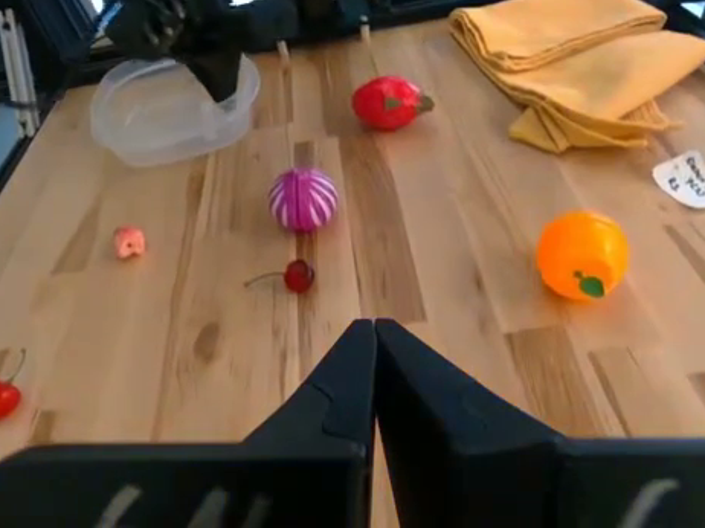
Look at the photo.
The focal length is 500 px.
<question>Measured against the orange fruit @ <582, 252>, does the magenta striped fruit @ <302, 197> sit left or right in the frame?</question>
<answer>left</answer>
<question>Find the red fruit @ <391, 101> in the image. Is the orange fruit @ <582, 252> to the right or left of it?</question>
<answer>right</answer>
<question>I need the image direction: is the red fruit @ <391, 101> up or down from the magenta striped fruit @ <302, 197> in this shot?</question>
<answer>up</answer>
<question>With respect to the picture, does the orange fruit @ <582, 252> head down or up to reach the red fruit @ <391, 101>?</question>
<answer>up</answer>
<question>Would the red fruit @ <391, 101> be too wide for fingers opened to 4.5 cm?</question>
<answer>yes</answer>
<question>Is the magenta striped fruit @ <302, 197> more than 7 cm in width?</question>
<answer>no</answer>
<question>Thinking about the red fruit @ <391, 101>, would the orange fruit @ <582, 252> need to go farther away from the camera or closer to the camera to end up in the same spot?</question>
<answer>farther</answer>
